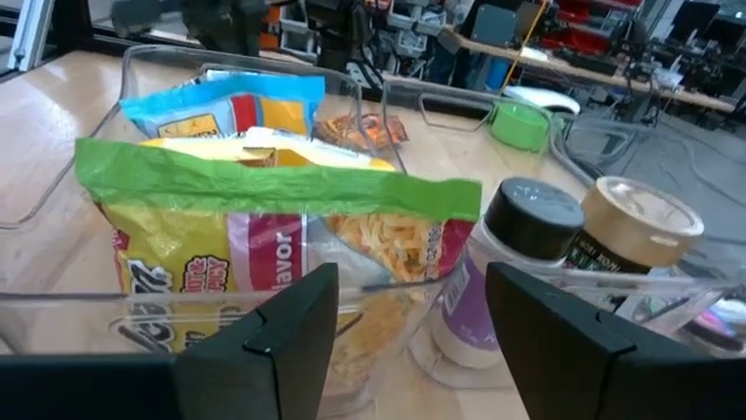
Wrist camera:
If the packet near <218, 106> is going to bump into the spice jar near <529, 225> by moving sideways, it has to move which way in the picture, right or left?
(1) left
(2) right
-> 2
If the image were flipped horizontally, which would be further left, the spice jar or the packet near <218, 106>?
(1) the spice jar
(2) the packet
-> 1
